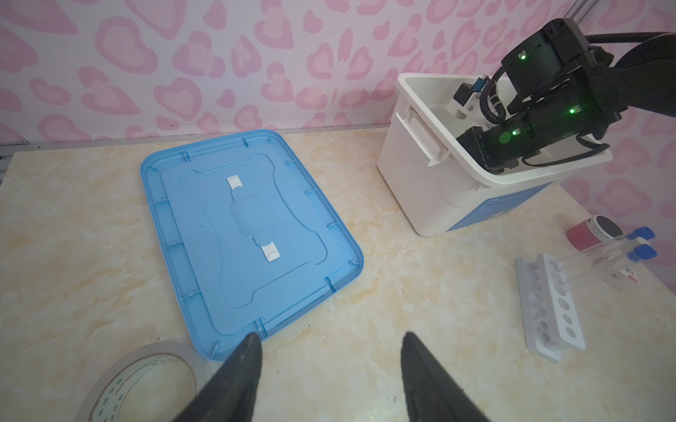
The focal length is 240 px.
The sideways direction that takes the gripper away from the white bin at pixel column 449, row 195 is left.
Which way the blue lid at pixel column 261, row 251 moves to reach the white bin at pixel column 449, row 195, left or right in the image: right.
